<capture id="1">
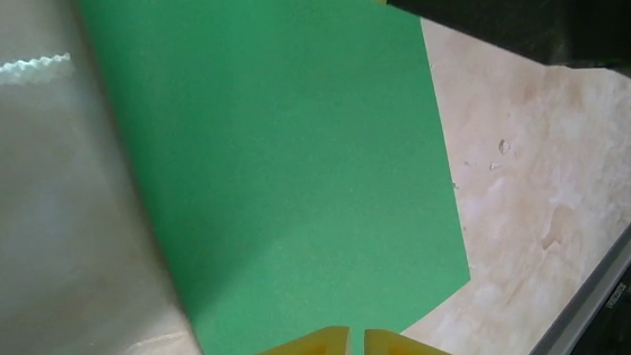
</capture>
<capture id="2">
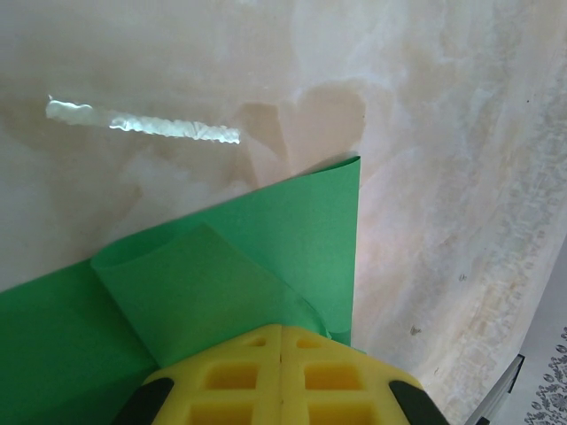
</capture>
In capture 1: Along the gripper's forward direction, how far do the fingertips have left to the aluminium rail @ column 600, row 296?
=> Around 22.7 centimetres.
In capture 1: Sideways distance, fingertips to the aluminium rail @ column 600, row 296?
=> 20.5 centimetres to the right.
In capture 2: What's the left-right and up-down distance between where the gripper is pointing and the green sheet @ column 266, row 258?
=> 0.3 centimetres to the left, then 2.8 centimetres up.
